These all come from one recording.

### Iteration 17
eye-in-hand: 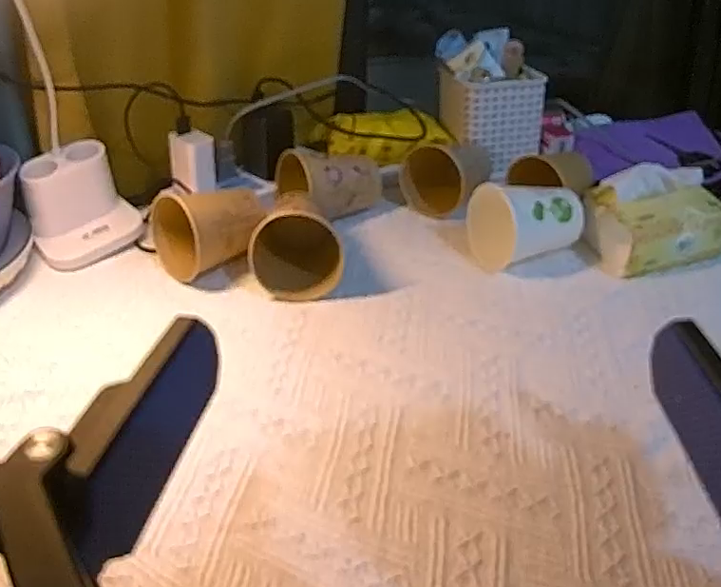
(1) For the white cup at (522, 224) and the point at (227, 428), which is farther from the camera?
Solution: Probably the white cup at (522, 224).

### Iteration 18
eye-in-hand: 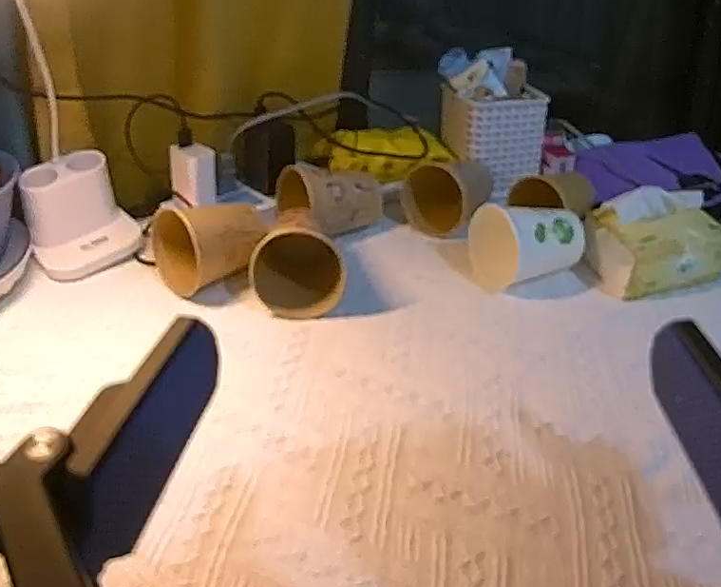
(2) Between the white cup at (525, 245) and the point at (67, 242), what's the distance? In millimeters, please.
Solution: approx 406 millimetres
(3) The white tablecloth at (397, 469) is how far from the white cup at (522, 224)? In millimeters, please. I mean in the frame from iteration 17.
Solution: Roughly 228 millimetres.

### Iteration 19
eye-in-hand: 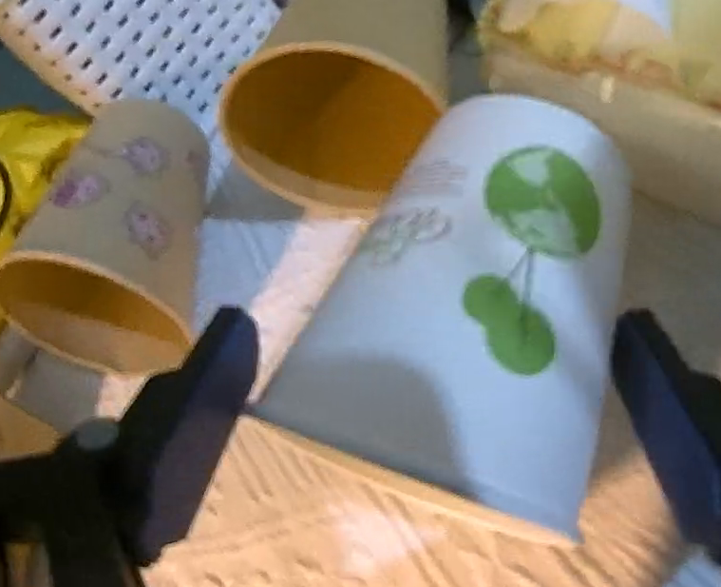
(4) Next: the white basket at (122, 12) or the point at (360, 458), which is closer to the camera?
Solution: That would be the point at (360, 458).
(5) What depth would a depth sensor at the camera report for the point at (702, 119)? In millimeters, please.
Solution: Estimated at 105 millimetres.
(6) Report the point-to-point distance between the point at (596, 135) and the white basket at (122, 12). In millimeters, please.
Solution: Roughly 180 millimetres.
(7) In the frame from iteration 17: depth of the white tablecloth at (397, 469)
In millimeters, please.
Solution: Its depth is about 320 millimetres.

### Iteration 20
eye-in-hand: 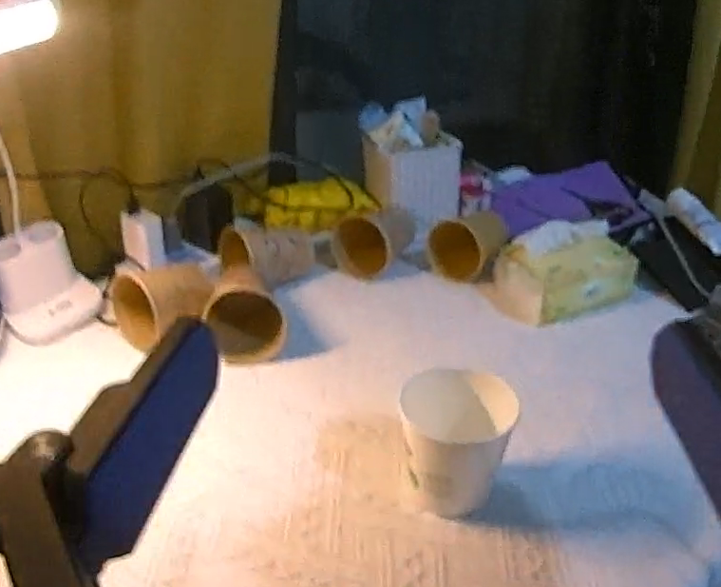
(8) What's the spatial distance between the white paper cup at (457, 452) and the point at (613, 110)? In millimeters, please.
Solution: Estimated: 1053 millimetres.
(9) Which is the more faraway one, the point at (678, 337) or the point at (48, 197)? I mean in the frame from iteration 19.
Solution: Farther: the point at (48, 197)
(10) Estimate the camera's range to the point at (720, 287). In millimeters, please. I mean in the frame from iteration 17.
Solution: About 437 millimetres.
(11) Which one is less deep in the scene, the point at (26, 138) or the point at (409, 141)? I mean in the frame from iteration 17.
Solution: The point at (26, 138) is nearer the lens.
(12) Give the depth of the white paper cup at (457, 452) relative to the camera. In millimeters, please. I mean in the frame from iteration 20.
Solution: 318 millimetres, roughly.
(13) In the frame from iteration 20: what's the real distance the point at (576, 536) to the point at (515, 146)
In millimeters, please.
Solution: Around 978 millimetres.
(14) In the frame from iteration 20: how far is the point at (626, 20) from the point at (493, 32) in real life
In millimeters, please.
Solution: It's about 307 millimetres.
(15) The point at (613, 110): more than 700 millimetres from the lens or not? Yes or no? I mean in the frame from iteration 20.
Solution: Yes
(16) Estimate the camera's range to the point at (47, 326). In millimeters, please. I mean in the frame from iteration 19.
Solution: 195 millimetres, roughly.
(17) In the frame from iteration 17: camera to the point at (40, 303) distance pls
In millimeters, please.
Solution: 428 millimetres, roughly.
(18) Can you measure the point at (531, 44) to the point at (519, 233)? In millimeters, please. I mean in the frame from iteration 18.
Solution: They're about 587 millimetres apart.
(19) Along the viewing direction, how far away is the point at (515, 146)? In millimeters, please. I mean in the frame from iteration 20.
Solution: Somewhere near 1171 millimetres.
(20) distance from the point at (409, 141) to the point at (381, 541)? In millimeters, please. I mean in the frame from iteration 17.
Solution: Looks like 405 millimetres.
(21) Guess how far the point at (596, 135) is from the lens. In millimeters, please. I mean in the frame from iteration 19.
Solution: That's 117 millimetres.
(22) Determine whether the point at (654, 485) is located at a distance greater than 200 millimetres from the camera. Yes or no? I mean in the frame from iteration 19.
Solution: No
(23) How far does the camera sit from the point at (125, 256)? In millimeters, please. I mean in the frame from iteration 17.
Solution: Maybe 495 millimetres.
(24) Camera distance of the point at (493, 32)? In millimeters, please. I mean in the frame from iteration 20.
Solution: It's 997 millimetres away.
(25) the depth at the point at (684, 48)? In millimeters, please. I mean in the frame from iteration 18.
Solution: 994 millimetres from the camera.
